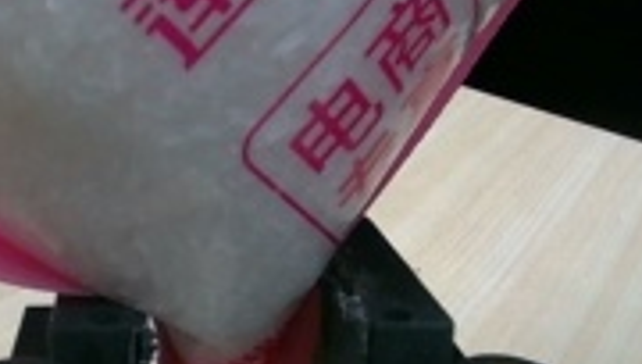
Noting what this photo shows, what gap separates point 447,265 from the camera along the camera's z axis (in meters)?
0.250

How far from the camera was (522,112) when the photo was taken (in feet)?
1.169

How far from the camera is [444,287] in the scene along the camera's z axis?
240 mm

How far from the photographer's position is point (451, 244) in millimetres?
260

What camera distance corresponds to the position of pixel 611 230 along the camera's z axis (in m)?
0.283

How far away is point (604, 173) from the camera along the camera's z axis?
1.044ft

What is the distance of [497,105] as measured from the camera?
0.357 meters

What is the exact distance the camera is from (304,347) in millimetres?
88

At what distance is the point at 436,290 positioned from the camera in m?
0.238
